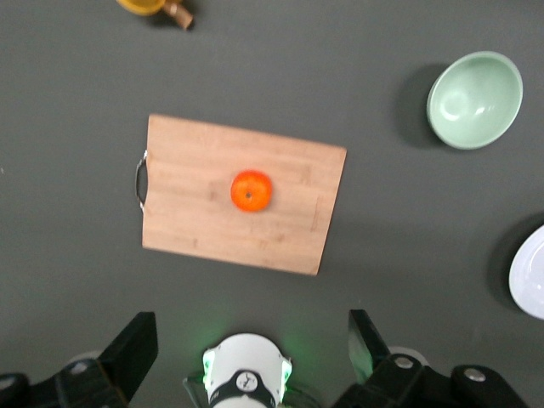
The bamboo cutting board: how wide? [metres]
0.326
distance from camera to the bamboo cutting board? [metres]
0.558
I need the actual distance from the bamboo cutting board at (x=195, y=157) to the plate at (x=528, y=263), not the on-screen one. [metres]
0.631
